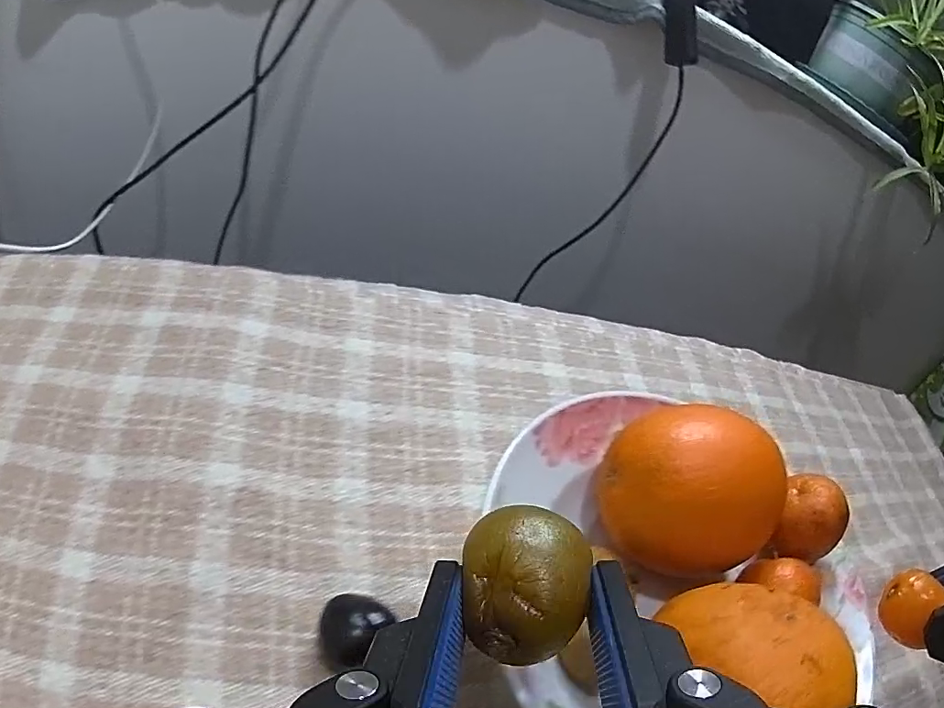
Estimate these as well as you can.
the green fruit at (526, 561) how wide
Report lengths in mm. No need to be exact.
The width across the green fruit at (526, 561) works out to 26 millimeters.
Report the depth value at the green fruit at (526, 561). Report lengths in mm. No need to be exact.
The image puts the green fruit at (526, 561) at a depth of 110 millimeters.
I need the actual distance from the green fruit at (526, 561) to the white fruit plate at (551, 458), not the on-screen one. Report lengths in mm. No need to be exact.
The green fruit at (526, 561) and the white fruit plate at (551, 458) sit about 99 millimeters from each other.
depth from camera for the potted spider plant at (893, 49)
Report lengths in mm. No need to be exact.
From the lens, the potted spider plant at (893, 49) is about 374 millimeters away.
